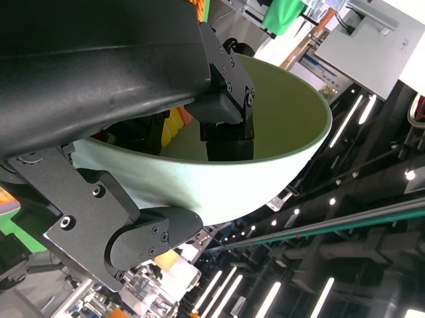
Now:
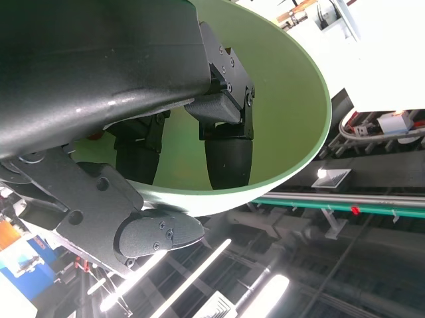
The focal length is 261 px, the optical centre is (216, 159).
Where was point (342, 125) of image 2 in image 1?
[412, 116]
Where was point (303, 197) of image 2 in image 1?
[400, 207]
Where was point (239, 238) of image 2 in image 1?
[342, 274]
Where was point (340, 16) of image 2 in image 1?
[364, 16]
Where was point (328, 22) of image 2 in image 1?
[354, 25]
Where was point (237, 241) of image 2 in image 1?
[341, 278]
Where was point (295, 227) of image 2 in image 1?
[404, 245]
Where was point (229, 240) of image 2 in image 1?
[332, 279]
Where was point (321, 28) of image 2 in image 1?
[349, 33]
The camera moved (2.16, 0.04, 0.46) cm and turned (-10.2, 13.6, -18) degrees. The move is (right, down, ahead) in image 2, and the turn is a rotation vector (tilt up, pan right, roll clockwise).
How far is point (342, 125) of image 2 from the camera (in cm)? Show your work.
In image 1: (412, 116)
Lens distortion: small
Without the rotation = (412, 116) rotated by (10.2, -13.6, 18) degrees = (342, 124)
Disparity in y = 124 − 125 = -1 px, too small to triangulate
Depth ≈ 547.5 cm
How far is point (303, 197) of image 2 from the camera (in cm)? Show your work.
In image 1: (400, 207)
Lens distortion: small
Without the rotation = (400, 207) rotated by (10.2, -13.6, 18) degrees = (303, 196)
Disparity in y = 196 − 197 = -1 px, too small to triangulate
Depth ≈ 399.7 cm
